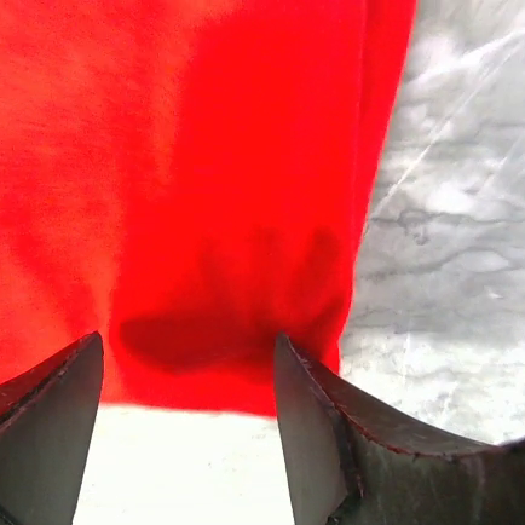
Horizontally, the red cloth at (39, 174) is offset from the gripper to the left.
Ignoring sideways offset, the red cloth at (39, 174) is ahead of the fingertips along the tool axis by 37 mm.
